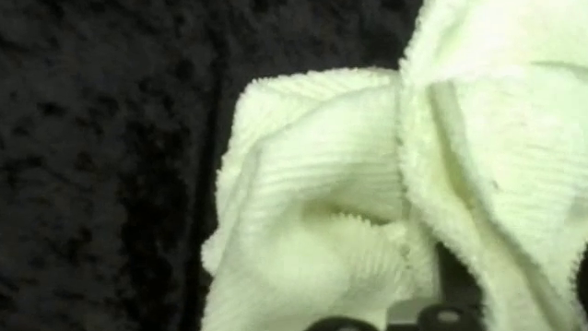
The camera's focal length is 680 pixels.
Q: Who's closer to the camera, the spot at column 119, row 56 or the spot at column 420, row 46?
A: The spot at column 420, row 46
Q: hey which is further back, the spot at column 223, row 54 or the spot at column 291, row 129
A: The spot at column 223, row 54
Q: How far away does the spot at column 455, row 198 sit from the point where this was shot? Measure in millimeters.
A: 145 mm
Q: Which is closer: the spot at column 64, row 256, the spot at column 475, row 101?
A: The spot at column 475, row 101
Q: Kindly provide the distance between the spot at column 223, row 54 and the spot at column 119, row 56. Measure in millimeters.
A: 31 mm
